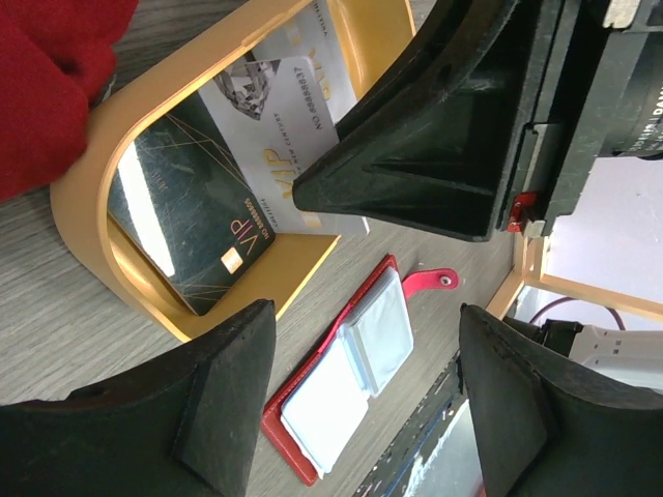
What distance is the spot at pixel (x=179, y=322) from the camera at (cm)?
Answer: Looks like 18.9 cm.
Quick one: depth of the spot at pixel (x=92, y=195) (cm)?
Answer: Close to 13.5 cm.
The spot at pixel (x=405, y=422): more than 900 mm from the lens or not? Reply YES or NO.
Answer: NO
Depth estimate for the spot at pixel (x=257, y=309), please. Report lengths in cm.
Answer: Its depth is about 12.9 cm.
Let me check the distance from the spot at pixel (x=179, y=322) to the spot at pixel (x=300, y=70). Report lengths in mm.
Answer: The distance is about 110 mm.
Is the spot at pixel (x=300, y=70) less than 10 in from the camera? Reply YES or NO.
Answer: YES
